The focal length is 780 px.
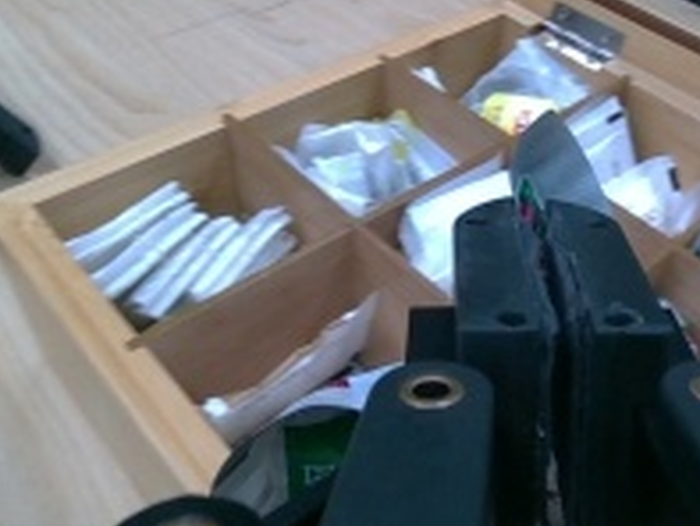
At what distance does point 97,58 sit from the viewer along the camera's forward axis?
44.5 centimetres

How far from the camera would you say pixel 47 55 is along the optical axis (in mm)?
447

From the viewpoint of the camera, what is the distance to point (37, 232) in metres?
0.24

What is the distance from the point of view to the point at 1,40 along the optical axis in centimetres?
45.7

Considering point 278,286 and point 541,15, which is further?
point 541,15

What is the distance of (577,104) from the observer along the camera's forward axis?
0.933ft

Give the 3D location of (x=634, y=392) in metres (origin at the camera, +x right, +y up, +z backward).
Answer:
(0.028, -0.013, -0.074)

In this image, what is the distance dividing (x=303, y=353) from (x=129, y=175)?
0.09m

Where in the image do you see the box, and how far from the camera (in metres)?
(97, 385), 0.219 metres

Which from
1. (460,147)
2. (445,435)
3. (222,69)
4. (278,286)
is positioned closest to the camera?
(445,435)

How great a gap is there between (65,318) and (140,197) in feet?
0.20

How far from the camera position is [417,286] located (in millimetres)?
221

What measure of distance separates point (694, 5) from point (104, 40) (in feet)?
1.06

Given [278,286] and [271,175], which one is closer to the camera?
[278,286]

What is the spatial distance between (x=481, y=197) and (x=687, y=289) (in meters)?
0.07

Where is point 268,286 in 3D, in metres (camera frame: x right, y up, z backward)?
(-0.022, -0.006, -0.226)

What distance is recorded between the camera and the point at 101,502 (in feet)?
0.85

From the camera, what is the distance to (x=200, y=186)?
280 millimetres

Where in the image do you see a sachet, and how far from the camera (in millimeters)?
(605,140), 285 millimeters
